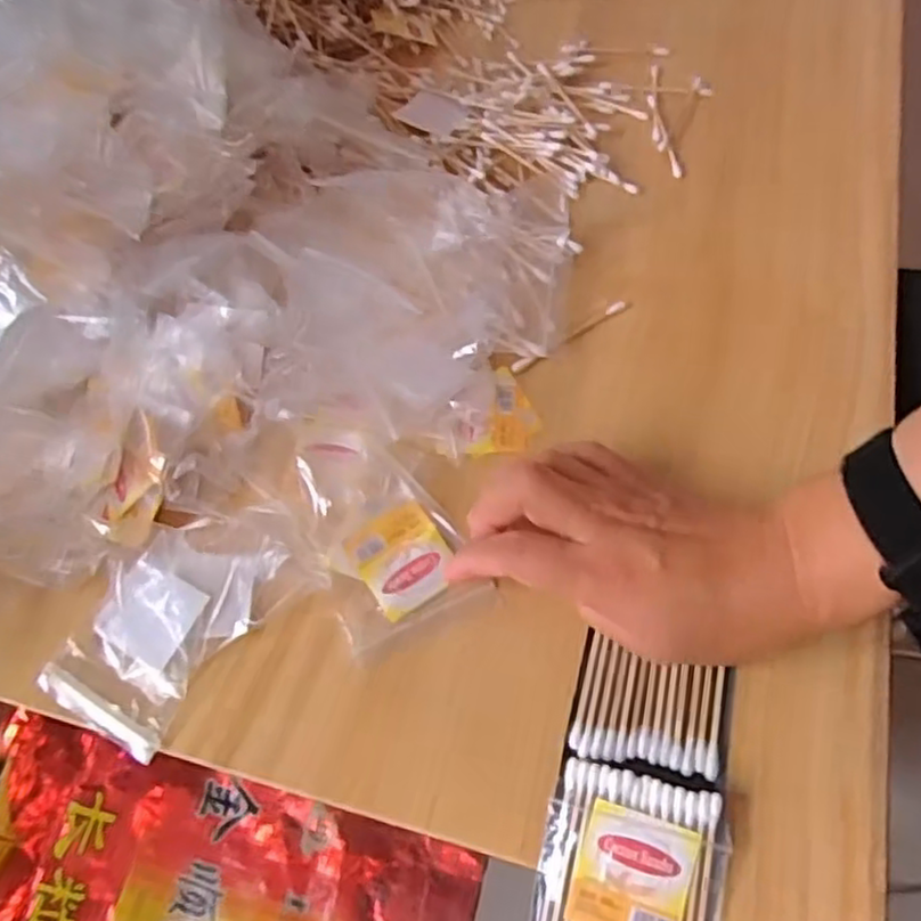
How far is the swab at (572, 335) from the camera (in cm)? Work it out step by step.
Endpoints: (511, 372), (628, 301)
Real span ≈ 7.1 cm
Span in pixels = sqrt((628 - 511)^2 + (372 - 301)^2) = 137 px
Focal length ≈ 780 px
Distance = focal length * real span / span in pixels = 780 * 7.1 / 137 = 40.4 cm
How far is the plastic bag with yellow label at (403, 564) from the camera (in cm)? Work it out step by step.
Endpoints: (376, 449), (453, 612)
Real span ≈ 8.1 cm
Span in pixels = sqrt((453 - 376)^2 + (612 - 449)^2) = 180 px
Distance = focal length * real span / span in pixels = 780 * 8.1 / 180 = 35.1 cm
